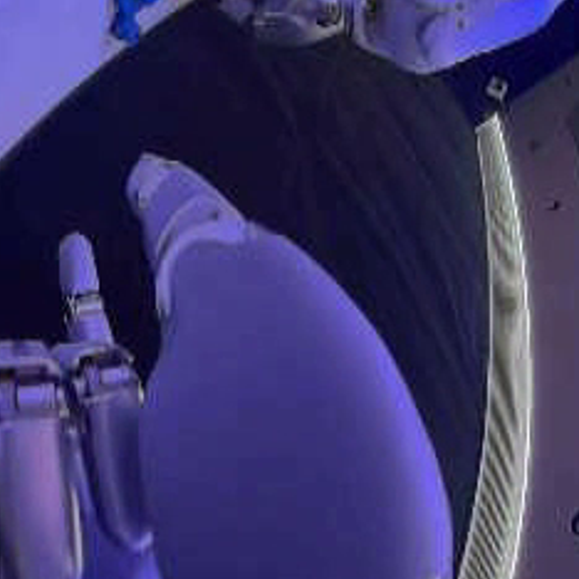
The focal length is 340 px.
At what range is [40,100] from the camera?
0.179 m

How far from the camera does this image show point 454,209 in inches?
63.52

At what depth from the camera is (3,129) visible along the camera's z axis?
0.503 ft

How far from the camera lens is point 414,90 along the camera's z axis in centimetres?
166.6

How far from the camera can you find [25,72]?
144 millimetres

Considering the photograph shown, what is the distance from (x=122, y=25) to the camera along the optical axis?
21.1 centimetres

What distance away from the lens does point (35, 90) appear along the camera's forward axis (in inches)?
6.52

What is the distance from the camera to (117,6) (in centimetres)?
19.4

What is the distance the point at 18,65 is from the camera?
5.22 inches
